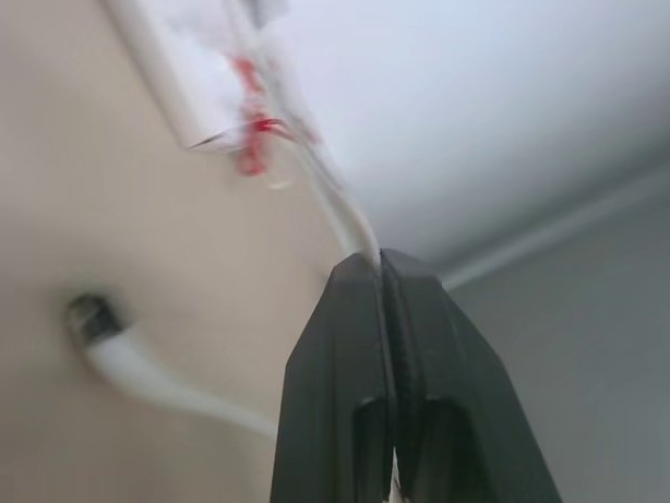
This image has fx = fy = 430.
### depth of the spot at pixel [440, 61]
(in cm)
85.8 cm

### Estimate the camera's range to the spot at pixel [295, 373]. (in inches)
2.5 in

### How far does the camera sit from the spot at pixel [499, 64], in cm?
87.9 cm

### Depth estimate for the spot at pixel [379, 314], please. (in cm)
7.1 cm

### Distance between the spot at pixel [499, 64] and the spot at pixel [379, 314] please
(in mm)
962 mm

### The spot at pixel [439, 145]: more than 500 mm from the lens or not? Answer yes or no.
Yes

